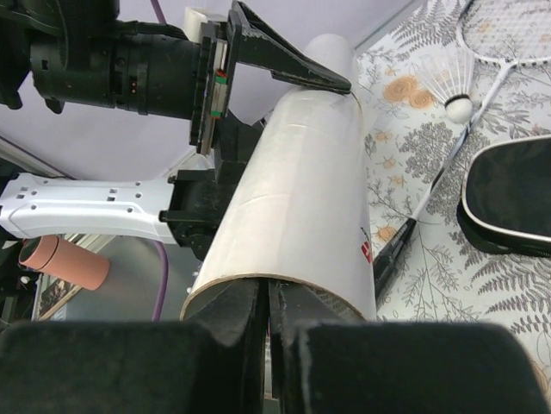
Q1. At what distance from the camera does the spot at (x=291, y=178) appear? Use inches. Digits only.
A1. 6.1

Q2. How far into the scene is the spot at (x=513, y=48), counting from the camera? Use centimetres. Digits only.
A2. 43.1

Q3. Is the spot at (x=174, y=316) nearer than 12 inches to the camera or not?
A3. No

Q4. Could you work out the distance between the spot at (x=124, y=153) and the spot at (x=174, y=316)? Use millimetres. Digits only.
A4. 332

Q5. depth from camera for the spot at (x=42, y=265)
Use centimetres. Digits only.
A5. 60.0

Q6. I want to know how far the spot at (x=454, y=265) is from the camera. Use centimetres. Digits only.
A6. 35.1

